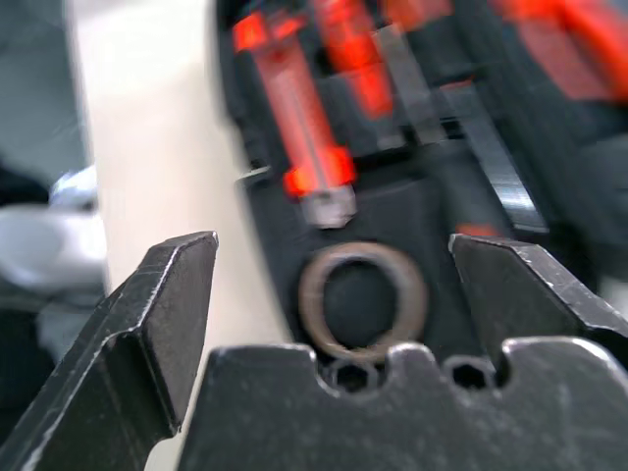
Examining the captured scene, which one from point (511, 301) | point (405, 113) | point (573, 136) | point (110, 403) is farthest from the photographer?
point (405, 113)

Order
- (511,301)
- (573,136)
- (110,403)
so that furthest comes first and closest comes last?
1. (573,136)
2. (511,301)
3. (110,403)

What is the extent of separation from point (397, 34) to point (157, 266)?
191 millimetres

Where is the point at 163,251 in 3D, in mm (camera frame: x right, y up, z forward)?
(-29, -3, 76)

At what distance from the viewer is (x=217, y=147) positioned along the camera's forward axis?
205mm

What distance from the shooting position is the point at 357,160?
0.613ft

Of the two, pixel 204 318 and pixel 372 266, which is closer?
pixel 204 318

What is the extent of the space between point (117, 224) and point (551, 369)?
197 mm

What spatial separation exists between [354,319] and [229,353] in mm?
112

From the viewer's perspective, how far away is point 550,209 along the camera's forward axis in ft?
0.530

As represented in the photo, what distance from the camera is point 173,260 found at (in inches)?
2.88

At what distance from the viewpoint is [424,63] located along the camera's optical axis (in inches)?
7.81

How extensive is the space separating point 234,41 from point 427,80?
0.105 metres

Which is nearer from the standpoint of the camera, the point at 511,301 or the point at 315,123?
the point at 511,301

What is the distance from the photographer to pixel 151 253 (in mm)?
75

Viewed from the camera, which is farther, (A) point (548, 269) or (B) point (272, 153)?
(B) point (272, 153)

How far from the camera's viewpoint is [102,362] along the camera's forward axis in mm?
55

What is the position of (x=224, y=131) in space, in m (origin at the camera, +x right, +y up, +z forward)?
(-0.046, 0.055, 0.208)

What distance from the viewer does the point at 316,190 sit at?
0.179 m

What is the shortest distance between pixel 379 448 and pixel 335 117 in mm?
172

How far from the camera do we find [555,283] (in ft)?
0.216

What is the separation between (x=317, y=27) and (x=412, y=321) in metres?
0.162

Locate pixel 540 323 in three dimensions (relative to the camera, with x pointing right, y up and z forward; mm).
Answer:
(40, -15, 67)
